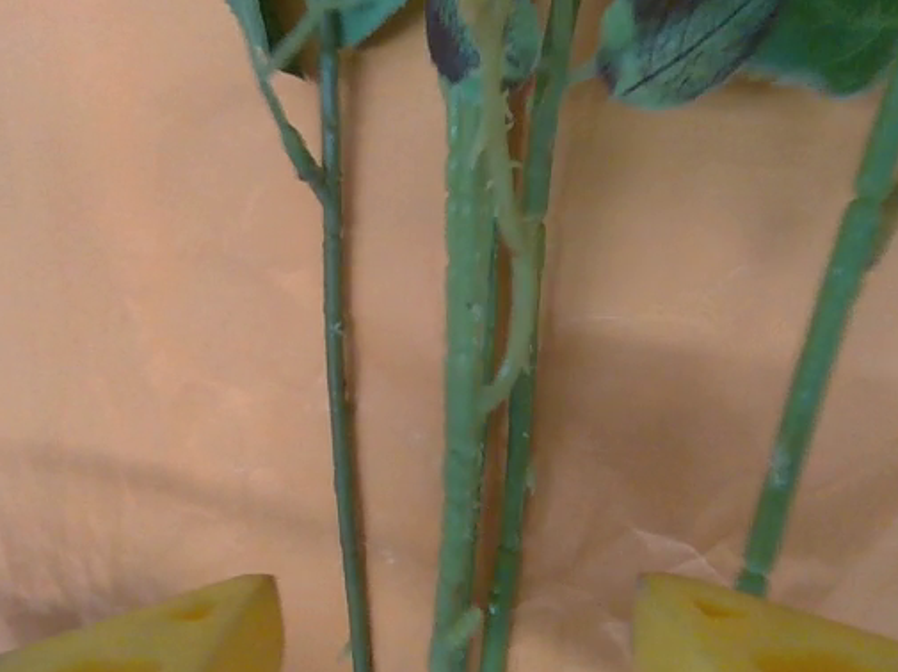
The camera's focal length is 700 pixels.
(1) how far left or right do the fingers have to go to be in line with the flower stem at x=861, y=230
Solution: 6.4 cm right.
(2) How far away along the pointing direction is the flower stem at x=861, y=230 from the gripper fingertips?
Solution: About 3.7 cm.
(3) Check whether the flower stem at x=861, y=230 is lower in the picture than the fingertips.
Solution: No.
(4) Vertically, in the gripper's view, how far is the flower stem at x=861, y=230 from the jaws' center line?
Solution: 4.1 cm up.
